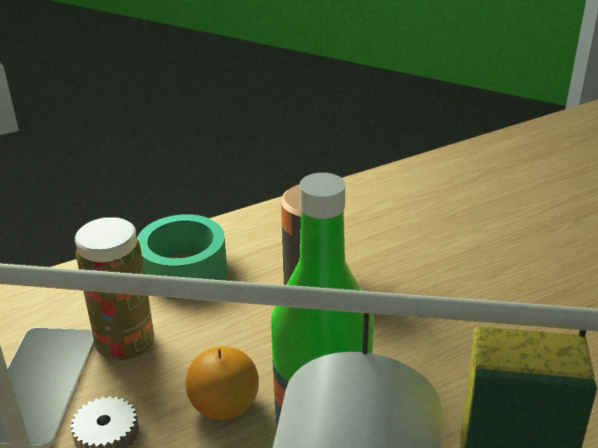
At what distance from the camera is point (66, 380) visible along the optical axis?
78.1 cm

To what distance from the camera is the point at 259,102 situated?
291.9 cm

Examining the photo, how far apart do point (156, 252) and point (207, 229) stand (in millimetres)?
68

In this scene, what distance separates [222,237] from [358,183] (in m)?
0.263

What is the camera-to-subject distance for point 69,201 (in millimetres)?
2373

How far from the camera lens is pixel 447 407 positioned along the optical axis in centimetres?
75.6

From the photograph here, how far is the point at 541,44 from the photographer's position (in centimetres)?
279.0

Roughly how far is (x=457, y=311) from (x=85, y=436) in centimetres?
43.4

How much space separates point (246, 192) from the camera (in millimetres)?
2400

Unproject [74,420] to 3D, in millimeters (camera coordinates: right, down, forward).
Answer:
(-205, 180, 724)

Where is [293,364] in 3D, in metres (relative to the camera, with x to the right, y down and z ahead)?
(-0.004, 0.101, 0.567)

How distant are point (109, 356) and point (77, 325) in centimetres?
7.5

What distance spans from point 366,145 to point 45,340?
6.259 ft

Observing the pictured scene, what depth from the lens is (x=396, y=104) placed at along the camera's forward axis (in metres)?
2.888

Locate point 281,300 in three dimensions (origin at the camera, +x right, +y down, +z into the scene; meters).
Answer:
(-0.009, 0.040, 0.414)

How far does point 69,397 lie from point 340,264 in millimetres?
361

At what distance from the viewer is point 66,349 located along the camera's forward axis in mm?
818

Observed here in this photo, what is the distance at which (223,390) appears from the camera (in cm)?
71.0
